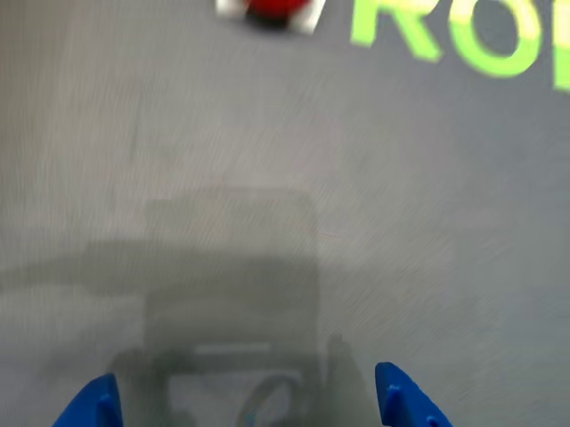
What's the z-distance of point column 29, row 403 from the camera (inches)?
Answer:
3.9in.
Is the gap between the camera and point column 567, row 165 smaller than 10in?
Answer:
Yes.
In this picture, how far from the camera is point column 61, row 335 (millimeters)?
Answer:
102mm.
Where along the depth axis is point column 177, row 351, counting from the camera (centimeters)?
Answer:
10.9cm.
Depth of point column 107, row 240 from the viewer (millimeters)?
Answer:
108mm.
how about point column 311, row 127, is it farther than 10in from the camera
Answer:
No.
